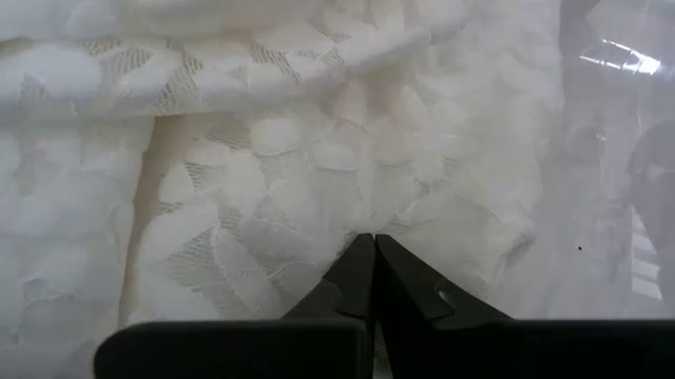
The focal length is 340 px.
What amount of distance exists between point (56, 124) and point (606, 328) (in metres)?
0.129

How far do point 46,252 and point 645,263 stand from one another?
20.6 centimetres

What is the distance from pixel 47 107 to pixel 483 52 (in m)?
0.158

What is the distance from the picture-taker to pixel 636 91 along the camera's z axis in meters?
0.164

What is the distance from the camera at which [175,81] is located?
102 mm

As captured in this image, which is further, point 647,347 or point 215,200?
point 215,200

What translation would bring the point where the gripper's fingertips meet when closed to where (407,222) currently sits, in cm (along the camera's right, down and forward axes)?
(1.4, -0.8, 1.3)

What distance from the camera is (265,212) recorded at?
109mm

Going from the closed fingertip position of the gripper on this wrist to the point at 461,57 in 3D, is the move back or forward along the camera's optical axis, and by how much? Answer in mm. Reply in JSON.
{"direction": "forward", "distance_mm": 36}

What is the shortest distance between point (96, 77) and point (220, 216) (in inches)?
2.03

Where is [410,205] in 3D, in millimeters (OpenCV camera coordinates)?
(26, 5, 125)

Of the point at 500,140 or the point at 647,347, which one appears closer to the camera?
the point at 647,347

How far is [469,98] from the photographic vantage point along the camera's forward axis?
0.142m

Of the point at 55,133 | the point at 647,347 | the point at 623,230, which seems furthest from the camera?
the point at 623,230

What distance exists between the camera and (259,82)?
111 millimetres

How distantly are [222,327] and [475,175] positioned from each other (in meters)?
0.120

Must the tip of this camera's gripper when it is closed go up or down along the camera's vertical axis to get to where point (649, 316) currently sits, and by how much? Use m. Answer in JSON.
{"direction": "down", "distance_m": 0.027}

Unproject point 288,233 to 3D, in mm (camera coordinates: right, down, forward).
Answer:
(-17, 13, 110)

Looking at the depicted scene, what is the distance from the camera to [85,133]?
0.327ft

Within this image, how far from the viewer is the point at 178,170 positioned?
0.357 ft

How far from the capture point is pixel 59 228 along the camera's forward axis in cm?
9.4

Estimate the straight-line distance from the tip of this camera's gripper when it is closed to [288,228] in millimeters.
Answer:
28

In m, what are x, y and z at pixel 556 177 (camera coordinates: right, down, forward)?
(0.091, -0.007, 0.142)

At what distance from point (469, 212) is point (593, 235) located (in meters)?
0.055

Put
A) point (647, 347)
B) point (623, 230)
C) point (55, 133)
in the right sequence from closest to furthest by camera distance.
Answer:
point (647, 347) → point (55, 133) → point (623, 230)

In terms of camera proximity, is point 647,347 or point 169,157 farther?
point 169,157

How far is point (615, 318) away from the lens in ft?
0.412
